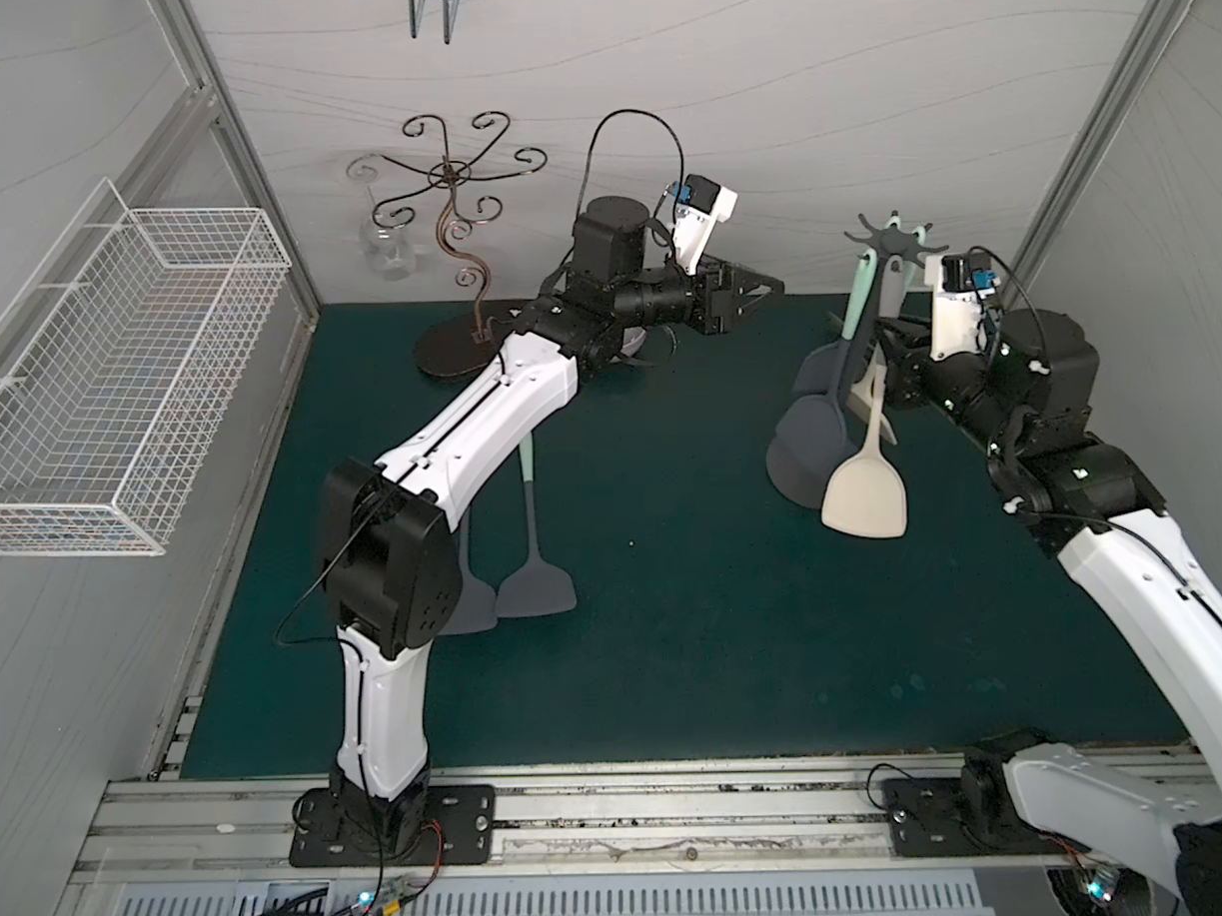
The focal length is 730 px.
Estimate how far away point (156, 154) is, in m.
0.832
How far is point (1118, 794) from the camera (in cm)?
54.7
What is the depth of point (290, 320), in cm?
122.4
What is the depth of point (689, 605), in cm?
90.9
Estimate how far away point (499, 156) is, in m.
0.959
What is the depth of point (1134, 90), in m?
0.954
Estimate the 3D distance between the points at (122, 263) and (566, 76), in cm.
55.6
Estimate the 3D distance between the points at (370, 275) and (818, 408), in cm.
65.3
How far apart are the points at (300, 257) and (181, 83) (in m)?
0.311
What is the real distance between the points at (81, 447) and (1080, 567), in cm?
83.9
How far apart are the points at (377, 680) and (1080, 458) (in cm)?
55.4
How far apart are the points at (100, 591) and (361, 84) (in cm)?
66.9
